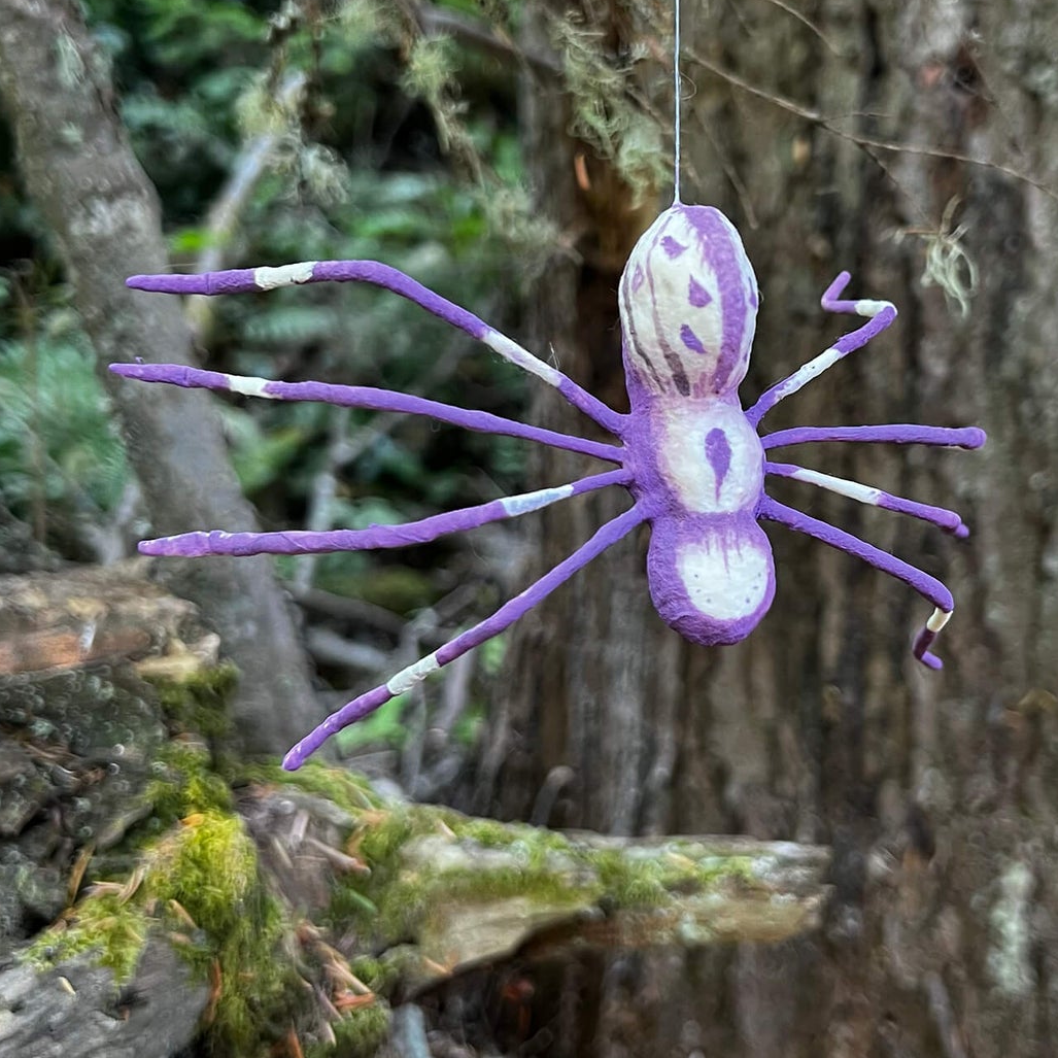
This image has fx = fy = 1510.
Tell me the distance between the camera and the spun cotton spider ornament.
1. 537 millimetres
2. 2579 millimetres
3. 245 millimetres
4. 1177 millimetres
3
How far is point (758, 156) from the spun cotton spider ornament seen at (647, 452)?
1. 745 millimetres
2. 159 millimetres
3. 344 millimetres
2
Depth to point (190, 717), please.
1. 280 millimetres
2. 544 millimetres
1
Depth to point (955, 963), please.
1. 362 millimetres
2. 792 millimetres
1
